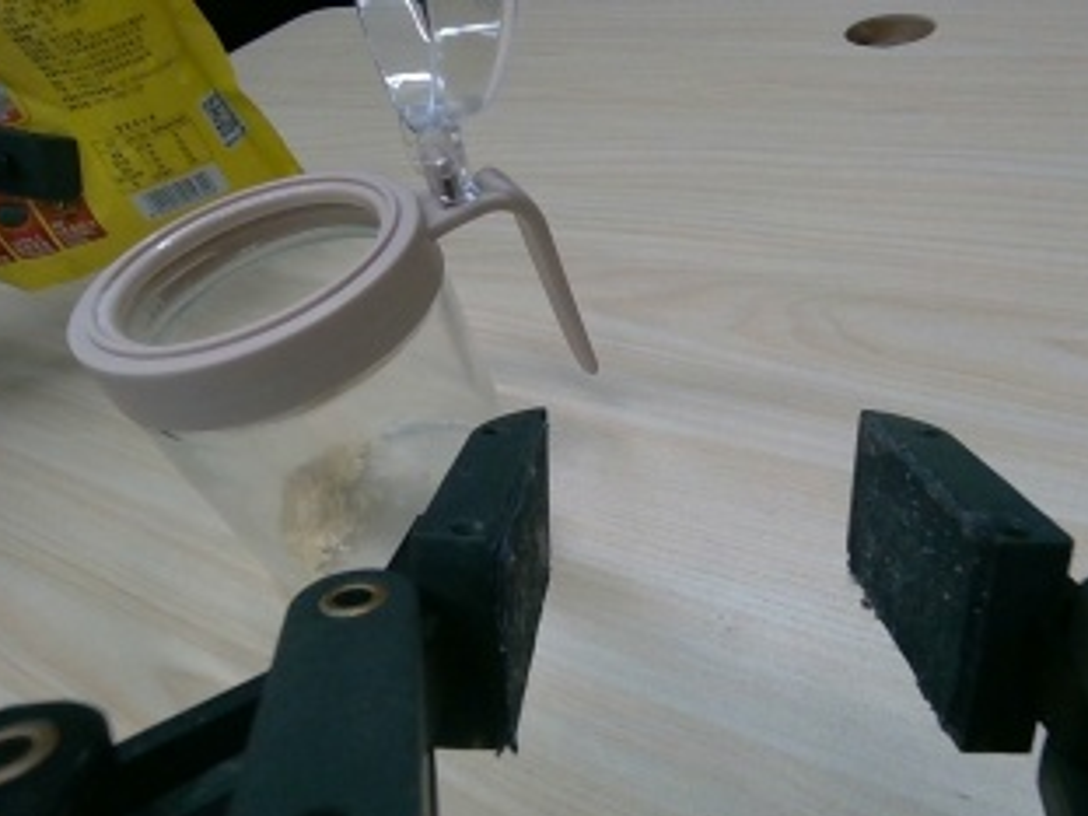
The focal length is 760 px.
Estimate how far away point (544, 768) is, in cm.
17.1
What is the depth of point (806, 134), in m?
0.358
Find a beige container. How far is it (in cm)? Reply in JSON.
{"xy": [267, 330], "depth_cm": 14.4}
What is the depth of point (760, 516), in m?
0.209
